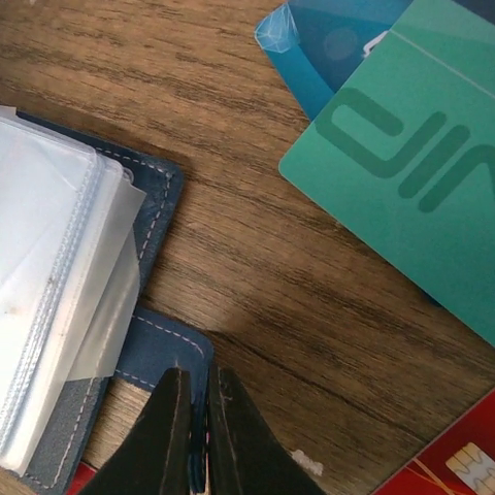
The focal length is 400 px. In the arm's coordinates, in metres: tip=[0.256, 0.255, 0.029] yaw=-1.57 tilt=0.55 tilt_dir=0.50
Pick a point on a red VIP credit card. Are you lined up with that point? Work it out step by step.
Red VIP credit card: at (476, 456)
Going straight down, the gripper lands at: (206, 383)
Gap right in the image ≈ 0.062 m
Gap up in the image ≈ -0.014 m
Image right, in the arm's axes = (cos(yaw), sin(yaw)) = (cos(-1.57), sin(-1.57)) = (0.001, -1.000)
Image up, in the arm's axes = (-sin(yaw), cos(yaw)) = (1.000, 0.001)
Move = gap right · image right + gap up · image up = 0.062 · (0.001, -1.000) + (-0.014) · (1.000, 0.001) = (-0.014, -0.062) m
Target = tip + move = (0.256, 0.255) + (-0.014, -0.062) = (0.242, 0.193) m
Distance to move = √((-0.014)² + (-0.062)²) = 0.064 m
Lined up (within 0.02 m)? 0.064 ≥ 0.02, so no
